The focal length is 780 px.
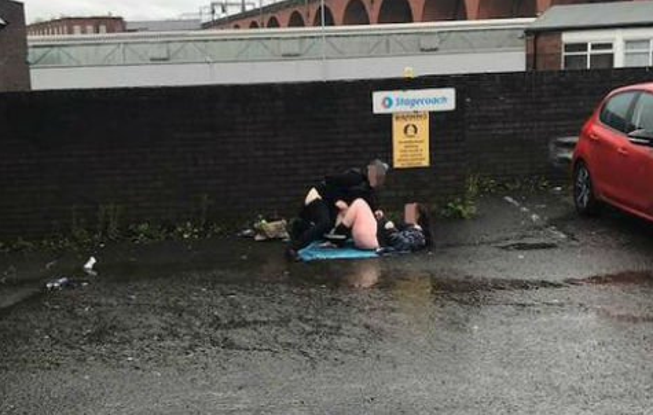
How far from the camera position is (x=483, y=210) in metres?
9.90

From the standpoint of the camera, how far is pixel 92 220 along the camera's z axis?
29.7 feet

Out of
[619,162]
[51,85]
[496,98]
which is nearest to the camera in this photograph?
[619,162]

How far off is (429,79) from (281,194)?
225 centimetres

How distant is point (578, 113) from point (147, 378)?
850 centimetres

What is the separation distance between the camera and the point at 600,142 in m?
8.73

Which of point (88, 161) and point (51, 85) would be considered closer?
point (88, 161)

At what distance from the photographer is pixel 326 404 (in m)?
4.28

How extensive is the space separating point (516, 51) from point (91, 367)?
1194 inches

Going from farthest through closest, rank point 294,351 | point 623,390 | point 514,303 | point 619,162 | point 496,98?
point 496,98
point 619,162
point 514,303
point 294,351
point 623,390

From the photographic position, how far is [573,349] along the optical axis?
5028 millimetres

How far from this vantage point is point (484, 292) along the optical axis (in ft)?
21.2

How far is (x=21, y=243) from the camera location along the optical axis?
8.86m

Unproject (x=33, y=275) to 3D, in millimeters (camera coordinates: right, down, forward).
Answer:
(-2858, 664, 7619)

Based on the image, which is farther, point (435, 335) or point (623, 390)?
point (435, 335)

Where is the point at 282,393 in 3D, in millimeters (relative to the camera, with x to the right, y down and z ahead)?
(-250, 1055, 4459)

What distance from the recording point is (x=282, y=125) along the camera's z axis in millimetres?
9222

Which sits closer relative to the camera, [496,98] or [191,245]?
[191,245]

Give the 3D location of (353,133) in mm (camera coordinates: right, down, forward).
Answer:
(327, -877, 9287)

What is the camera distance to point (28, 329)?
19.3 ft

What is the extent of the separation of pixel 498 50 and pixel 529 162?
74.5 ft

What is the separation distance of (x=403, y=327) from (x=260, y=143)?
418cm

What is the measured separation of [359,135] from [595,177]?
2739mm
